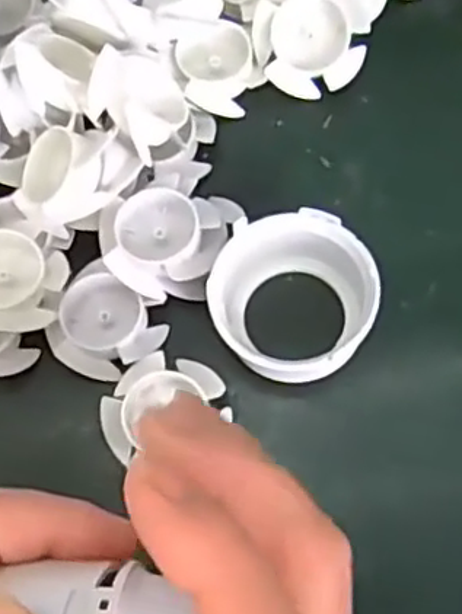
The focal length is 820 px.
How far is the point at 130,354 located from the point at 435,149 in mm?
137

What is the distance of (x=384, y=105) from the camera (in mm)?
315

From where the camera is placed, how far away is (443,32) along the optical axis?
12.71 inches

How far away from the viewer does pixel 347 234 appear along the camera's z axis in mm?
270

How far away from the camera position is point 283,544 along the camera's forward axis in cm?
16.4

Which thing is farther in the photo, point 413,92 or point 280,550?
point 413,92

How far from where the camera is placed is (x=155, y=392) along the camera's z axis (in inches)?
10.98

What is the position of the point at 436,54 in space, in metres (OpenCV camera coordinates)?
(0.079, -0.097, 0.320)

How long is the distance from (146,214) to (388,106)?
0.102 metres

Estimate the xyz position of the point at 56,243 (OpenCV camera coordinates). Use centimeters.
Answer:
(-6.1, -2.2, 29.2)

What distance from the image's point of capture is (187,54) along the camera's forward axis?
31.5 cm

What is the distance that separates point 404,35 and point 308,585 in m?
0.231

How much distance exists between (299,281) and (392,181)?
0.177 ft

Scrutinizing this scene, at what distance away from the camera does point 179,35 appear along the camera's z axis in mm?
312

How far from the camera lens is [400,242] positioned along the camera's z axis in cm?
29.8

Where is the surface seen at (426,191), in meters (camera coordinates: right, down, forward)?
(0.072, -0.043, 0.305)

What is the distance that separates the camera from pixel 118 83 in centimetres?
27.5

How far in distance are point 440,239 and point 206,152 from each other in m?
0.093

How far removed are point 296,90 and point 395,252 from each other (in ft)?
0.234
